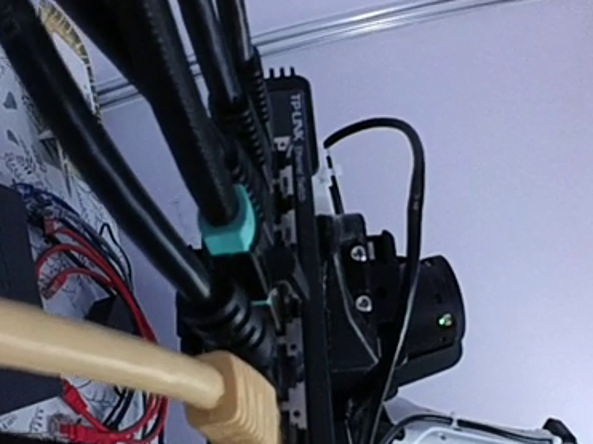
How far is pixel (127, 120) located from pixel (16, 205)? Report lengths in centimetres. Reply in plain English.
Around 48.5 centimeters.
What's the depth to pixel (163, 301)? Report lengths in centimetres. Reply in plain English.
It's about 74.9 centimeters away.
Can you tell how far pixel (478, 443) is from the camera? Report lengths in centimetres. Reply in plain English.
That's 34.0 centimeters.
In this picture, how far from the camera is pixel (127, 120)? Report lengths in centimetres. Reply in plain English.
Roughly 83.0 centimeters from the viewpoint.
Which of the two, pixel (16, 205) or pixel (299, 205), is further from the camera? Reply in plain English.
Pixel (16, 205) is more distant.
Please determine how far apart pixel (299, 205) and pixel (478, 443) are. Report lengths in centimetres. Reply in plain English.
The distance is about 28.8 centimeters.
